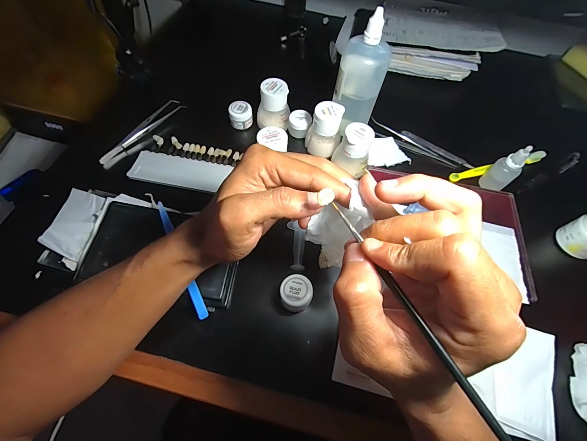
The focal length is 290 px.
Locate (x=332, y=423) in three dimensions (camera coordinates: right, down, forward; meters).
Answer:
(0.034, 0.177, 0.250)

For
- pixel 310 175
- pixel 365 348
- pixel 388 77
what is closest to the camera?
pixel 365 348

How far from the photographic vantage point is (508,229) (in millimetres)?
355

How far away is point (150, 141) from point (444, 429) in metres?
0.455

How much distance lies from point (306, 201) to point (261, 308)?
0.168m

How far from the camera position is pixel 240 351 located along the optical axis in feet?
0.955

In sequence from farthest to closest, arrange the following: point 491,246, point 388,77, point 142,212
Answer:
point 388,77 > point 491,246 > point 142,212

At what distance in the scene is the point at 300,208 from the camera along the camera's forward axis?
0.612 feet

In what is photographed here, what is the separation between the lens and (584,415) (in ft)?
0.863

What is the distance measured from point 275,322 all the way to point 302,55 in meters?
0.463

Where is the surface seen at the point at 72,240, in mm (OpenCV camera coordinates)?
(-249, 23, 321)

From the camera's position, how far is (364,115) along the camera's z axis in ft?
1.317

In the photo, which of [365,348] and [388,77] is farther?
[388,77]

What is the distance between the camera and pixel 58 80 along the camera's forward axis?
577 mm

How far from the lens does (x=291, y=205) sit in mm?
183

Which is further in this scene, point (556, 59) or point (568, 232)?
point (556, 59)

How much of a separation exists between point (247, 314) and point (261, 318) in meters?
0.015

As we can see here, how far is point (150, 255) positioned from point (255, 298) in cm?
13.0

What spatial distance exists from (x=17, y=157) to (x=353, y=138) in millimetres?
694

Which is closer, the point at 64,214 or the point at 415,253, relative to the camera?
the point at 415,253

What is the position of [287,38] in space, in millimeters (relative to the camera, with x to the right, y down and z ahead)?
(-12, -339, 532)

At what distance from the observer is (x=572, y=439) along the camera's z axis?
0.942 feet

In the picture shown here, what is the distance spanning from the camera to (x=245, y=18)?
1.824ft
